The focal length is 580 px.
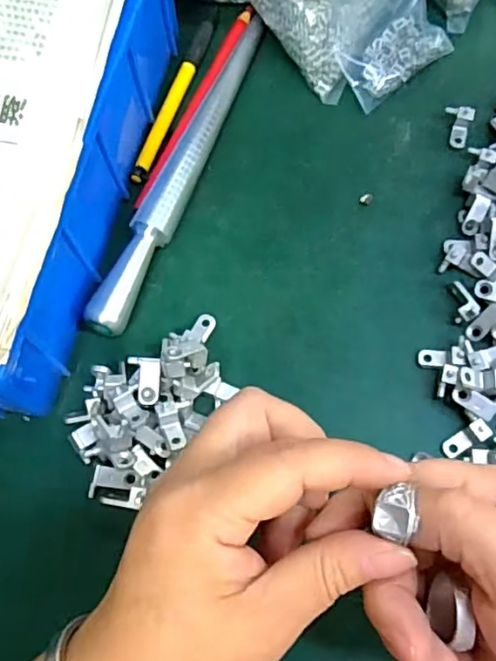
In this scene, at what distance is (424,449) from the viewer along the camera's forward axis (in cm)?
28.8

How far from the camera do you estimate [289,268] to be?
327 millimetres

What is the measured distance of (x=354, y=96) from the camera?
0.368 m

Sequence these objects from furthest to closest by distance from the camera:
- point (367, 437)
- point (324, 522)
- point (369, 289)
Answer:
point (369, 289)
point (367, 437)
point (324, 522)

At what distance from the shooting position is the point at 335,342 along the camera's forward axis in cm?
31.0

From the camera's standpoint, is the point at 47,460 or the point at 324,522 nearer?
the point at 324,522

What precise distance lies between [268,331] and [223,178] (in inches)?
4.03

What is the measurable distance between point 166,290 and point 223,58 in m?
0.160

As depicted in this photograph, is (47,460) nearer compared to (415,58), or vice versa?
(47,460)

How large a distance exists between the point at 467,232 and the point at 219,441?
211 mm

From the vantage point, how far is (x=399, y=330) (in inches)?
12.31

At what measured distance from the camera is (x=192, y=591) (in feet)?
0.558

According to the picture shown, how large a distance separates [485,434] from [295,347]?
0.339 feet

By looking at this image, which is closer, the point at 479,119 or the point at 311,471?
the point at 311,471

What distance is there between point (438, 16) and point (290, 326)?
0.804ft

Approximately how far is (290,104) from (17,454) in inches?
10.37

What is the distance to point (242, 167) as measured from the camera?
0.356m

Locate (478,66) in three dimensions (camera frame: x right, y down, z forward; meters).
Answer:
(0.148, -0.169, 0.378)

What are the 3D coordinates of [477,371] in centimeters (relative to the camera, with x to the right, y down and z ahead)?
(11.4, 2.0, 28.7)

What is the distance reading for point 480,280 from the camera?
0.314 m

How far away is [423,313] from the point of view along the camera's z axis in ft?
1.041

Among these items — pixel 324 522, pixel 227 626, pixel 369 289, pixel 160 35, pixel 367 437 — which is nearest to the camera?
pixel 227 626

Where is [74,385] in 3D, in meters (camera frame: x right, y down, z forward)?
(-0.091, 0.029, 0.308)
